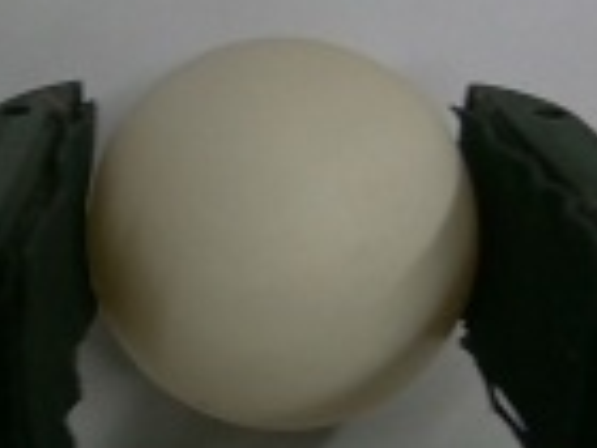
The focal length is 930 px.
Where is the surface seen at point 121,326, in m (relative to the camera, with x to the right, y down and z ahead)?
(-0.017, 0.009, 0.086)

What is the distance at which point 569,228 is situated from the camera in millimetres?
75

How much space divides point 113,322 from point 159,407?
28 millimetres

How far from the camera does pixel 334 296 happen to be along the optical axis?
7.7 cm

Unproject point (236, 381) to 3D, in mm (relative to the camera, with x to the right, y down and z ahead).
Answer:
(-6, 14, 82)

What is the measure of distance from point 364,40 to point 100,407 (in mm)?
59

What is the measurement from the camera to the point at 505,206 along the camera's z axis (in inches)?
3.38

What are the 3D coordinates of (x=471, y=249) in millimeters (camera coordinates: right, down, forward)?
(15, 2, 87)

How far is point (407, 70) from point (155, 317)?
0.201ft

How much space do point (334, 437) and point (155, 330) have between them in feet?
0.137

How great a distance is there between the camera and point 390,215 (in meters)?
0.078

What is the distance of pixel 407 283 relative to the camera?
81 mm

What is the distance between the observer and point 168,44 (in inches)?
4.81

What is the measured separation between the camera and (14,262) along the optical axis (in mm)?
68

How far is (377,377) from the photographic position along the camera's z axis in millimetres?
85

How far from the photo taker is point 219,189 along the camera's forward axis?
0.244 feet
